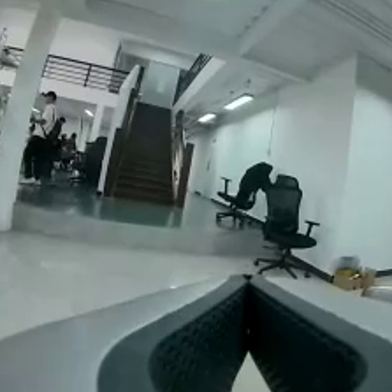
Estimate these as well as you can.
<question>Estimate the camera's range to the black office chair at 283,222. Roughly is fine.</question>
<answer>3.0 meters</answer>
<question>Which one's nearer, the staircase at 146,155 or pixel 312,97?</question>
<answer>pixel 312,97</answer>
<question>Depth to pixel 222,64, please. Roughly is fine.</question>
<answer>3.6 meters</answer>
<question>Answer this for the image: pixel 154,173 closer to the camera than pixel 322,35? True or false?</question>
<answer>false</answer>
